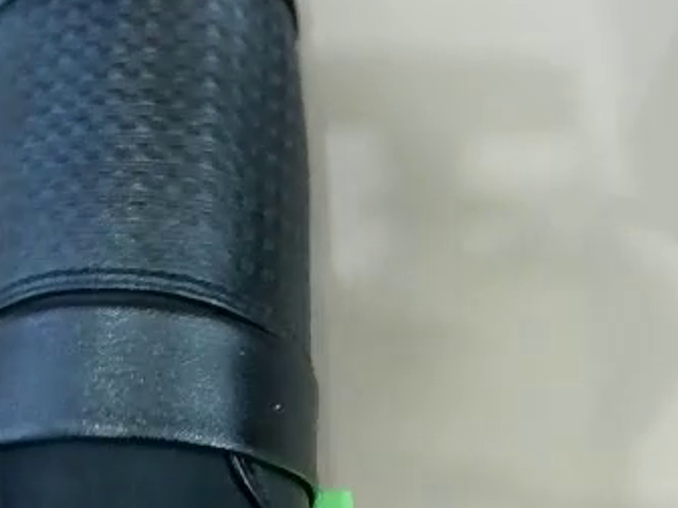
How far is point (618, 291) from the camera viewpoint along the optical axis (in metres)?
0.201

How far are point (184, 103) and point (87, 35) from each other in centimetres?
2.4

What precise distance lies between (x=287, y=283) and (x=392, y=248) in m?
0.069

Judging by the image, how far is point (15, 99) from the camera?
0.129 m

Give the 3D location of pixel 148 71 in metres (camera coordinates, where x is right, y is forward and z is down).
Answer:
(-0.034, 0.127, -0.034)

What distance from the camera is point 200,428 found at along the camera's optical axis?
0.108 meters

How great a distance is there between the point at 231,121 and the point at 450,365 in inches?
4.10

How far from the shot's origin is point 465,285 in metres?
0.199

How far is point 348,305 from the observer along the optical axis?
0.653 feet

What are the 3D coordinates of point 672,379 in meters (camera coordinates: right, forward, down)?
(0.102, 0.207, 0.036)

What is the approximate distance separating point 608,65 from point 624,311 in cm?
7.0

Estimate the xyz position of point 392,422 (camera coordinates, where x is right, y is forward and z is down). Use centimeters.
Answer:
(1.6, 20.5, 4.8)

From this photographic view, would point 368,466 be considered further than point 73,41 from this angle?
Yes

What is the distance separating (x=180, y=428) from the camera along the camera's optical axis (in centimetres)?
10.6

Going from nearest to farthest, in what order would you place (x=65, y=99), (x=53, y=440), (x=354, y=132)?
(x=53, y=440)
(x=65, y=99)
(x=354, y=132)

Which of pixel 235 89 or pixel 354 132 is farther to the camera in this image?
pixel 354 132

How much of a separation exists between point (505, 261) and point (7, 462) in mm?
140

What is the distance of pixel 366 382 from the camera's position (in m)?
0.203

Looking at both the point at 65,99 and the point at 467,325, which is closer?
the point at 65,99

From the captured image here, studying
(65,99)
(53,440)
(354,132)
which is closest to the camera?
(53,440)

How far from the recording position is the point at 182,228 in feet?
0.395

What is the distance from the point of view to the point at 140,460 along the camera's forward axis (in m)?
0.103

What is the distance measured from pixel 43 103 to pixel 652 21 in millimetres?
160
